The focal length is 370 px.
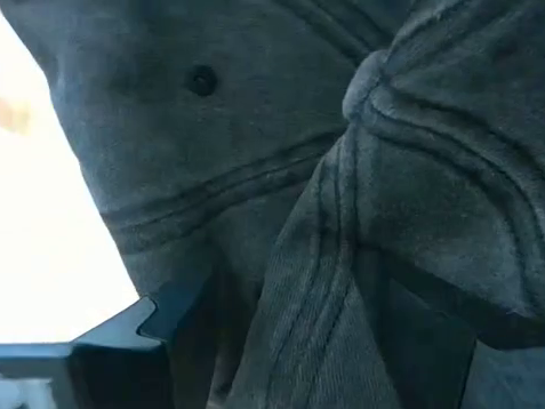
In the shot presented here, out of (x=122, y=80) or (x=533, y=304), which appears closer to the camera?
(x=533, y=304)

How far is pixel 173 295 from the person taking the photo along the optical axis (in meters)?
0.073

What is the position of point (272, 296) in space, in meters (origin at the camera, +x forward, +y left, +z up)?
(0.100, 0.000, -0.025)

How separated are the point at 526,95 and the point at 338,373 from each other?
78 millimetres

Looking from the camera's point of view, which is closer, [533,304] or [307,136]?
[533,304]

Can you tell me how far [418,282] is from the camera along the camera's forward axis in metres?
0.081

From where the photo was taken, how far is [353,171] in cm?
9.5

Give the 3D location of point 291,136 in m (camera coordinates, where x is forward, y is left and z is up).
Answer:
(0.108, -0.006, 0.020)

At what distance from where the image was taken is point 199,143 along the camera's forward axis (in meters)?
0.111

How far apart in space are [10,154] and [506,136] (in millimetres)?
253

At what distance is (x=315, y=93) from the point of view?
10.7cm

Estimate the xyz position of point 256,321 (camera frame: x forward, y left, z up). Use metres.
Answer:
(0.101, 0.004, -0.032)

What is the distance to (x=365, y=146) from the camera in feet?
0.310

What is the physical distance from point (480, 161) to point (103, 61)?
4.16 inches

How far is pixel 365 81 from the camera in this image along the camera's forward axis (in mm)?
97

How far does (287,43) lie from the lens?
0.351 feet

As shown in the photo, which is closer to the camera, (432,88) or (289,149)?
(432,88)

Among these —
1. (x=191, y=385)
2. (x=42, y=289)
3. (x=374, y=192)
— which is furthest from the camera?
(x=42, y=289)

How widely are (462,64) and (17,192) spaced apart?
24.2 cm

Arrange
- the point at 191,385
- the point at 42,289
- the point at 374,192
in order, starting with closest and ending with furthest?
1. the point at 191,385
2. the point at 374,192
3. the point at 42,289

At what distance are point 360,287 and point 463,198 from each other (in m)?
0.033

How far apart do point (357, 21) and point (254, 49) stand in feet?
0.098

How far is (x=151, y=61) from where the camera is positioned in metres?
0.111
